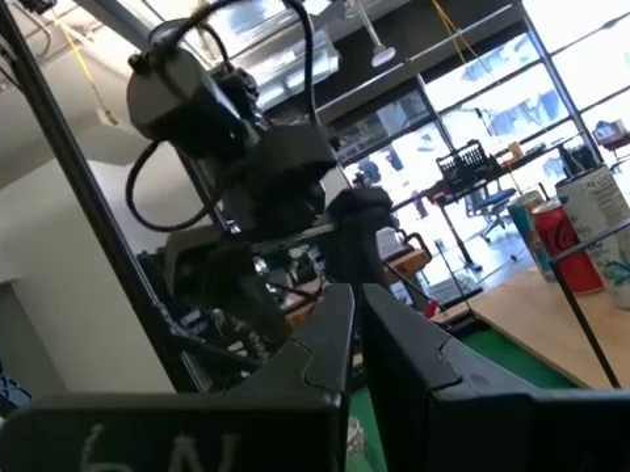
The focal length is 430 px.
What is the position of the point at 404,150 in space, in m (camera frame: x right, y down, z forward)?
(0.878, -0.836, 4.127)

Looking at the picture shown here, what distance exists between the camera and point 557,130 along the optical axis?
3785 millimetres

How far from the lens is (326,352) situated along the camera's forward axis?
0.227ft

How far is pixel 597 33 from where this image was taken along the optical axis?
3623mm

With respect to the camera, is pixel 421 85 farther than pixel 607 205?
Yes

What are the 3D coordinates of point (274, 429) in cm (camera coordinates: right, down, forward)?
(-0.3, 1.5, 3.4)

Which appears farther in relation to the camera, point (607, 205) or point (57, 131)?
point (57, 131)

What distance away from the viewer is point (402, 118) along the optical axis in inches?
163.13

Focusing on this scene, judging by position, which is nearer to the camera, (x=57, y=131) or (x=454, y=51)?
(x=57, y=131)

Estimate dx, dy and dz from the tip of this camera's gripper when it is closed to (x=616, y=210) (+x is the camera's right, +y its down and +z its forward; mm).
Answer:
(342, -49, 380)

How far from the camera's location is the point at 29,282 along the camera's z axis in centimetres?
344.5

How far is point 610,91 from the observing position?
361.8 cm

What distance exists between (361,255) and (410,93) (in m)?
4.135

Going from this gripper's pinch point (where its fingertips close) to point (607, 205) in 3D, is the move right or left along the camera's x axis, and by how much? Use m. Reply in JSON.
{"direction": "right", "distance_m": 0.333}

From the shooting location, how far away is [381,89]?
416.3cm

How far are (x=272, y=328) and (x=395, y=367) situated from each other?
0.213 meters

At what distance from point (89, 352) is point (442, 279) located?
9.861ft

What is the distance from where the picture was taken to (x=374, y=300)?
0.305ft

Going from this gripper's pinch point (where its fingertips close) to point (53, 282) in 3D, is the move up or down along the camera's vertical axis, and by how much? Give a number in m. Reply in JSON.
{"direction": "down", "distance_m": 0.351}

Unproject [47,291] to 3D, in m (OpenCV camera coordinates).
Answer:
(-2.118, 0.443, 3.420)

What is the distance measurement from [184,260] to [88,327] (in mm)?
3594

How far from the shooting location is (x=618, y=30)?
358.3cm

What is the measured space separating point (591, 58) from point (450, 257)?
2142mm

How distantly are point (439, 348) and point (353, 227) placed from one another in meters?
0.278

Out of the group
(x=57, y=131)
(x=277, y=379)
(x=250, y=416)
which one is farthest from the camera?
(x=57, y=131)

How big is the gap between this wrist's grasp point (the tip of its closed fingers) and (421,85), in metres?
4.383

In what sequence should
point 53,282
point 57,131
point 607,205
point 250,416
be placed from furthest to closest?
point 53,282, point 57,131, point 607,205, point 250,416
